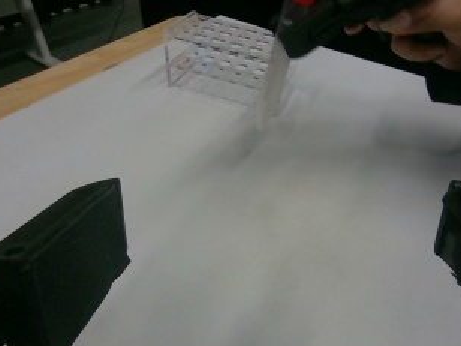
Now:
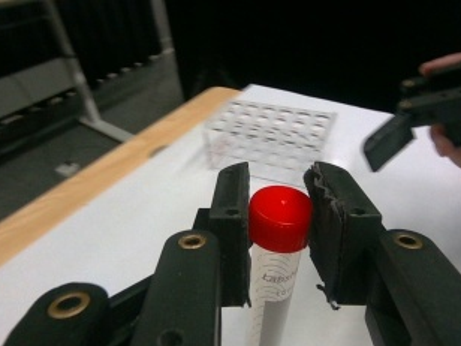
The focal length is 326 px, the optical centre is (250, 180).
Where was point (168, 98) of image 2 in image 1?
hidden
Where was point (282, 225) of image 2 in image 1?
moved
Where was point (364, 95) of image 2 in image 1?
hidden
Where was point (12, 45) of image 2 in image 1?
out of view
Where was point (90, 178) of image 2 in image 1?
[34, 86]
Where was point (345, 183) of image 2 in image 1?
on the gripper
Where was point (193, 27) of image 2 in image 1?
out of view
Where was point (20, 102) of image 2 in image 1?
out of view
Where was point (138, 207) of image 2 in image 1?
[87, 113]
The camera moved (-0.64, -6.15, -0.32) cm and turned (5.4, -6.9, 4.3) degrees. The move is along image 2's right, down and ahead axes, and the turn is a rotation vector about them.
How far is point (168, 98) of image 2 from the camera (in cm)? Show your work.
In image 1: hidden, so can't triangulate
Estimated depth ≈ 203.4 cm
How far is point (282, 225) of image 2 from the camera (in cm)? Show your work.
In image 1: it moved, so can't triangulate
Estimated depth ≈ 8.5 cm
